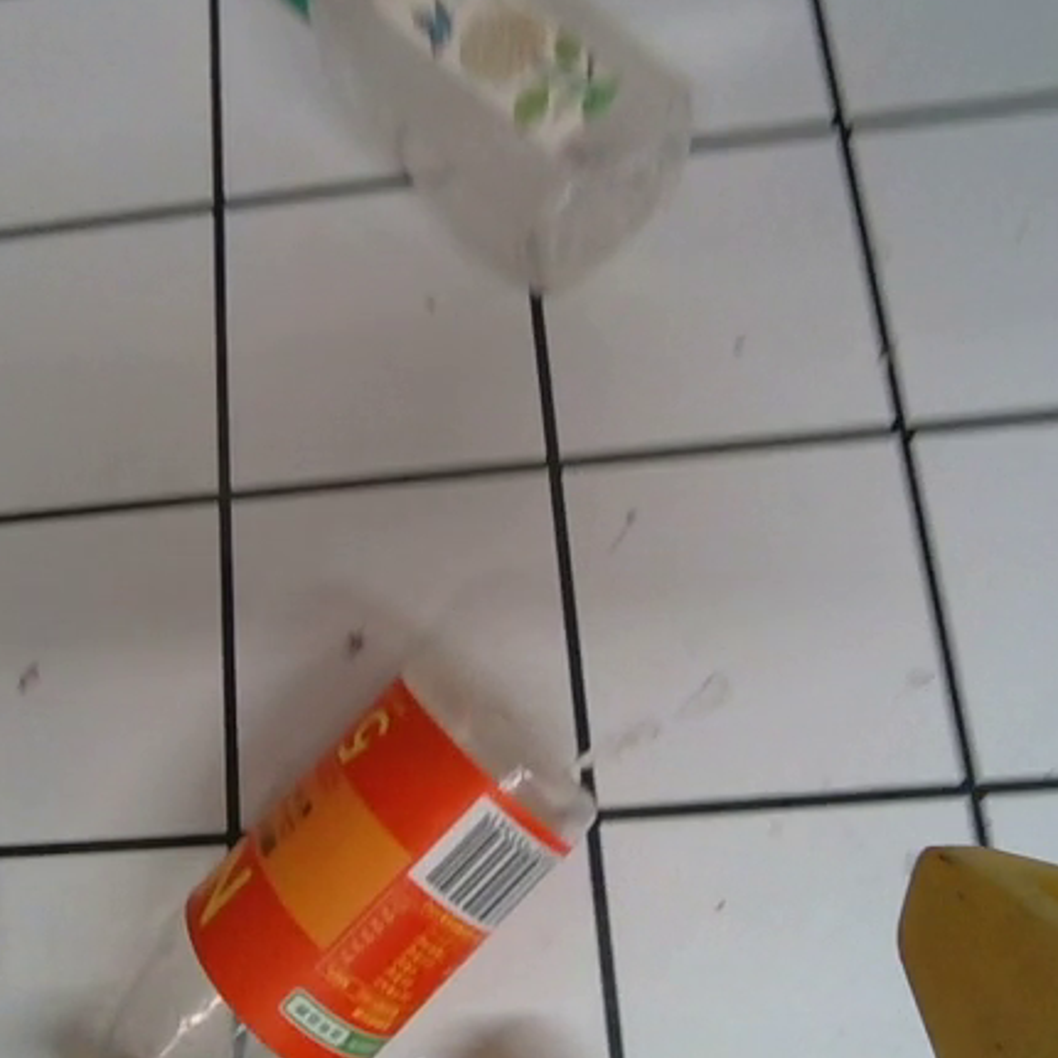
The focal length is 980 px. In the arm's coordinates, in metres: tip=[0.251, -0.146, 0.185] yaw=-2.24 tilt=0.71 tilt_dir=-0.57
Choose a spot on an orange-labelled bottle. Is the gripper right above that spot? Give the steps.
Orange-labelled bottle: at (377, 889)
Going straight down, the gripper lands at: (463, 829)
Offset right in the image ≈ -0.018 m
Offset up in the image ≈ -0.012 m
Image right, in the arm's axes = (cos(yaw), sin(yaw)) = (cos(-2.24), sin(-2.24)) = (-0.620, -0.784)
Image up, in the arm's axes = (-sin(yaw), cos(yaw)) = (0.784, -0.620)
Move = offset right × image right + offset up × image up = -0.018 × (-0.620, -0.784) + (-0.012) × (0.784, -0.620) = (0.002, 0.022) m
New position = tip + move = (0.251, -0.146) + (0.002, 0.022) = (0.253, -0.124) m
Length of the move = √(0.002² + 0.022²) = 0.022 m
Lined up (within 0.02 m)? 0.022 ≥ 0.02, so no
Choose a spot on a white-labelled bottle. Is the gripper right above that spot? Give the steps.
White-labelled bottle: at (488, 65)
Going straight down, the gripper lands at: (463, 829)
Offset right in the image ≈ 0.009 m
Offset up in the image ≈ 0.190 m
Image right, in the arm's axes = (cos(yaw), sin(yaw)) = (cos(-2.24), sin(-2.24)) = (-0.620, -0.784)
Image up, in the arm's axes = (-sin(yaw), cos(yaw)) = (0.784, -0.620)
Move = offset right × image right + offset up × image up = 0.009 × (-0.620, -0.784) + 0.190 × (0.784, -0.620) = (0.143, -0.125) m
New position = tip + move = (0.251, -0.146) + (0.143, -0.125) = (0.394, -0.271) m
Length of the move = √(0.143² + (-0.125)²) = 0.190 m
Lined up (within 0.02 m)? 0.190 ≥ 0.02, so no
